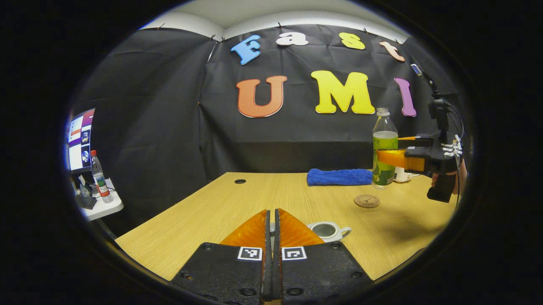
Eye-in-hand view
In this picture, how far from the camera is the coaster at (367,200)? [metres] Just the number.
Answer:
0.318
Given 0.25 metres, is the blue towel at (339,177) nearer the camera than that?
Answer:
No.
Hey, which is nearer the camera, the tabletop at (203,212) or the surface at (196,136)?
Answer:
tabletop at (203,212)
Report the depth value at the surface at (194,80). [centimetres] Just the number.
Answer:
69.5
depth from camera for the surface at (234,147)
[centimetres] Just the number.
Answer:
77.3
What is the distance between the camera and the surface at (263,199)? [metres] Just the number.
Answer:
0.423
